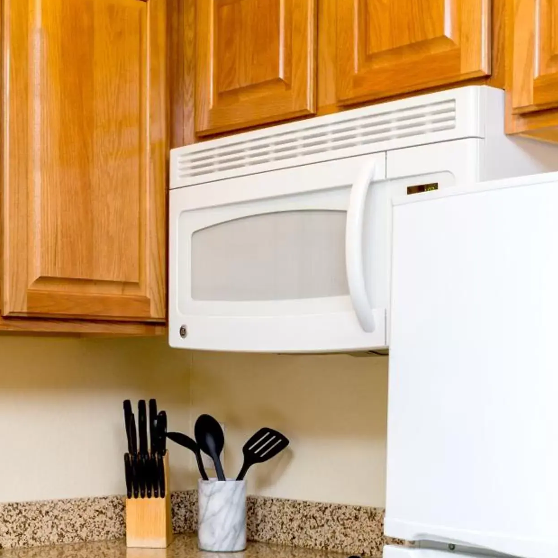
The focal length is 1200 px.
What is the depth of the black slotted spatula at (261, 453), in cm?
261.1
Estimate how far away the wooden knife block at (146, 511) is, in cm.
266.2
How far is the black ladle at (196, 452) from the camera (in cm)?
268.4
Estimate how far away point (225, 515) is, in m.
2.568
